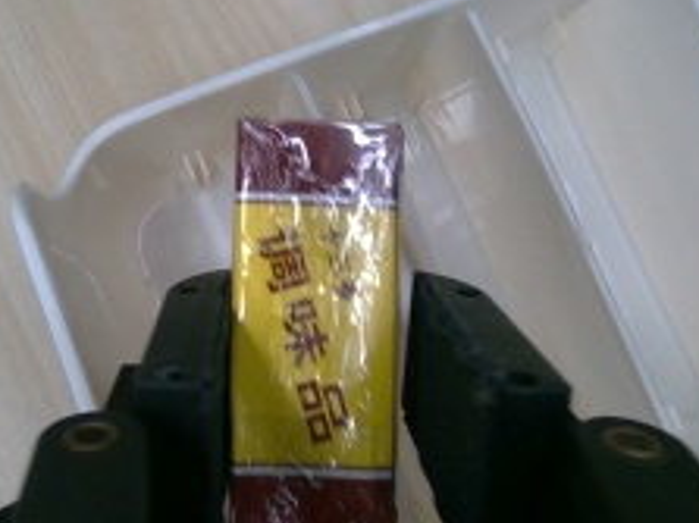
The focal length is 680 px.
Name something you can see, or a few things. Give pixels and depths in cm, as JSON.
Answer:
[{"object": "yellow-and-brown packet", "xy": [318, 321], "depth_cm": 9.0}]

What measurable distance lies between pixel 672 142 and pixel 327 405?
162 mm

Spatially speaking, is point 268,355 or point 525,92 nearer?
point 268,355

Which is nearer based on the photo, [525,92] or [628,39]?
[628,39]

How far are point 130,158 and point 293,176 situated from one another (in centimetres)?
10.6

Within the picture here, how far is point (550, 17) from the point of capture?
22.5 cm

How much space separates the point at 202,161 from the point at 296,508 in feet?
0.456

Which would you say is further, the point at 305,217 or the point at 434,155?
the point at 434,155

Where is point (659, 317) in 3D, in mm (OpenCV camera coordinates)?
(97, 18, 232)

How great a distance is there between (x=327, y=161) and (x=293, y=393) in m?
0.031

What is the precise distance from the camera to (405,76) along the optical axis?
0.714 ft

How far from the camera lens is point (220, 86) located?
0.170 metres

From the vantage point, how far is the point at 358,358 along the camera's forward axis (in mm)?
90

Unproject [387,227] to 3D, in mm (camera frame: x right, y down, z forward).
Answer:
(5, -4, 91)

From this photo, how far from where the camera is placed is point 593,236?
232mm

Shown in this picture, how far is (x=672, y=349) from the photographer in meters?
0.231

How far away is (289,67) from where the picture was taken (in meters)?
0.180

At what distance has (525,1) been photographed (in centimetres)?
20.5
